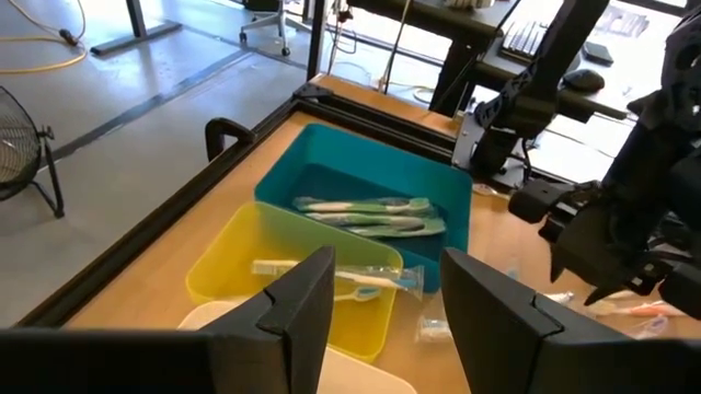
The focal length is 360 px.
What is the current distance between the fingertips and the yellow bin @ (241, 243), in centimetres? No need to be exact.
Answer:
32
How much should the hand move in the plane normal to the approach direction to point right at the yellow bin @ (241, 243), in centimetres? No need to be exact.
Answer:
14 left / 13 down
